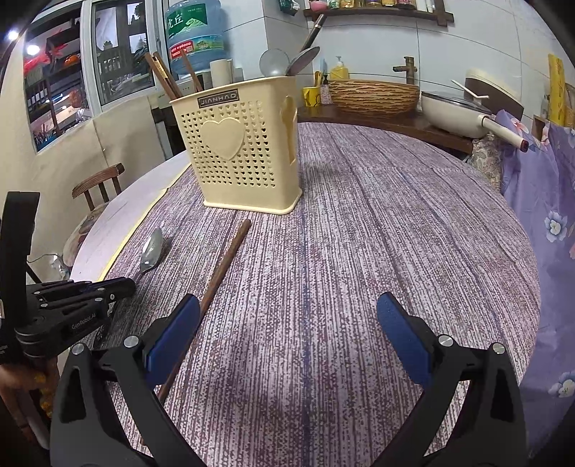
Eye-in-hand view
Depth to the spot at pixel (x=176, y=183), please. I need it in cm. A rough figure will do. 38 cm, roughly.
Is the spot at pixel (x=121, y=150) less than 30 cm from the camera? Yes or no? no
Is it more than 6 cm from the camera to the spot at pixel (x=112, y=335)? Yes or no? yes
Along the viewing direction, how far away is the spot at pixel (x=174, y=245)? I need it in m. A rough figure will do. 0.24 m, roughly.
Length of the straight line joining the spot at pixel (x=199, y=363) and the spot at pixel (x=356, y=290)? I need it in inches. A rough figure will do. They're about 5 in apart.
